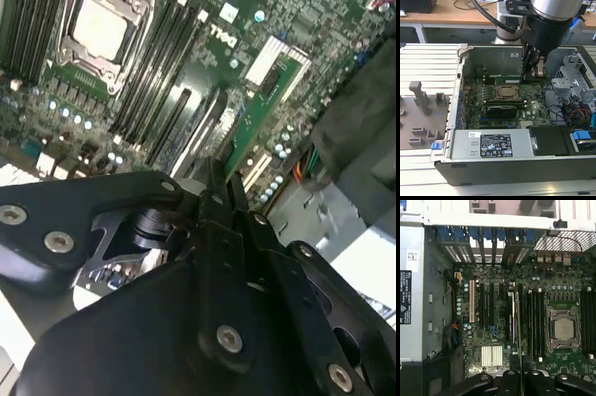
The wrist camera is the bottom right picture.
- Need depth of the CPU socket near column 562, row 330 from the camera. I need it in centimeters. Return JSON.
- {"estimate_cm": 34.2}
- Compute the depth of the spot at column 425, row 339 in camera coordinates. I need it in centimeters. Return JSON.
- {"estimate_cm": 20.8}
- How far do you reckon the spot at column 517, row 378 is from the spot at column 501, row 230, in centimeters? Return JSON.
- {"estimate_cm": 18.6}
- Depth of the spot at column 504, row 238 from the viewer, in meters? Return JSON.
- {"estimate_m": 0.237}
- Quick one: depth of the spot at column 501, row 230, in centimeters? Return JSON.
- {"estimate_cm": 22.2}
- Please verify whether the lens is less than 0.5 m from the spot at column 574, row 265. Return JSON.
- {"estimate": true}
